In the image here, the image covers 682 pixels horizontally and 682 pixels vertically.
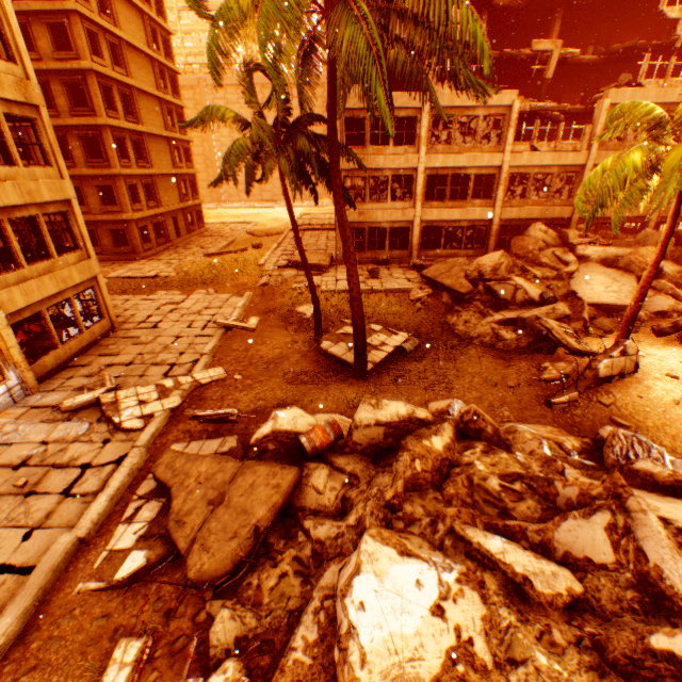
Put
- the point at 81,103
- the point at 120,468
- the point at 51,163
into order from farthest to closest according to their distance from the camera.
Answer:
the point at 81,103 → the point at 51,163 → the point at 120,468

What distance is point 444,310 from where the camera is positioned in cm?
1667

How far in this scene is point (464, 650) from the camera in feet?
12.7

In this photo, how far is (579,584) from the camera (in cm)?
441

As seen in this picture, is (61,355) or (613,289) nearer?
(61,355)

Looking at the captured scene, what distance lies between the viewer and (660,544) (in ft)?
14.4

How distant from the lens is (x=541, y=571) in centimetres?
444

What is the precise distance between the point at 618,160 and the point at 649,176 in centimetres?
245

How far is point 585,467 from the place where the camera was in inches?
294

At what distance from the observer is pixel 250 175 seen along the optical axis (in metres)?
11.0

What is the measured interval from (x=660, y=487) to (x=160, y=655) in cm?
865

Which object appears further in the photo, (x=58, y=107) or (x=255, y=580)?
(x=58, y=107)

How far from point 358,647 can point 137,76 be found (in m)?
38.5

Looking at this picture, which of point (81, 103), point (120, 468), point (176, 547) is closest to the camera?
point (176, 547)

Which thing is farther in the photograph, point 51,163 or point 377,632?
point 51,163

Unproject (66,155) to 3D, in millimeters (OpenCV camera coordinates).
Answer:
(-23235, -15746, 28875)

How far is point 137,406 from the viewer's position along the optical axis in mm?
10273

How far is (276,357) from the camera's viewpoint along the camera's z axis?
516 inches

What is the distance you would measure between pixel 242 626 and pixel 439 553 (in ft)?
10.1

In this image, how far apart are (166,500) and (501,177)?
2306 cm

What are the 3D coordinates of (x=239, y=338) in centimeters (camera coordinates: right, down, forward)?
(-450, -12, 1509)

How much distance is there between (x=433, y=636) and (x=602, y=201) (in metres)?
12.7

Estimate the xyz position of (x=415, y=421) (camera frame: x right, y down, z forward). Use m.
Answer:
(1.67, 1.82, 7.70)
